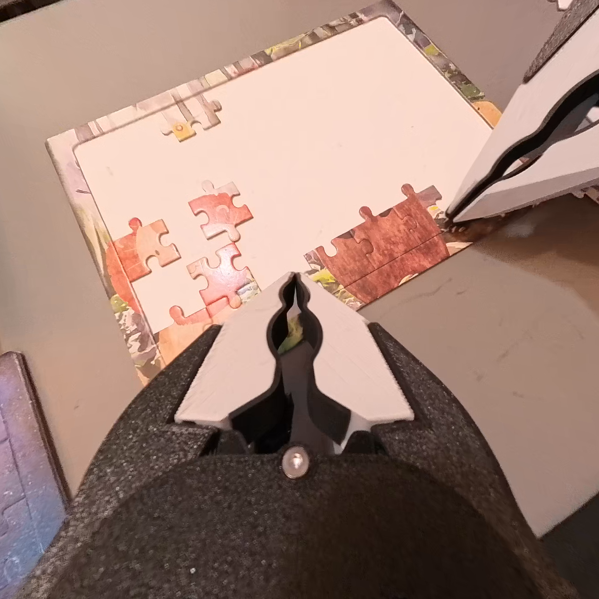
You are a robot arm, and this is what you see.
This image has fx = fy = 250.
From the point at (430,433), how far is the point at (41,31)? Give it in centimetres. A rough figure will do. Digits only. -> 39
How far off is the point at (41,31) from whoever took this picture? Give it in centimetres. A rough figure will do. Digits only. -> 21
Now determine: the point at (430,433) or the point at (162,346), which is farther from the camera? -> point at (162,346)
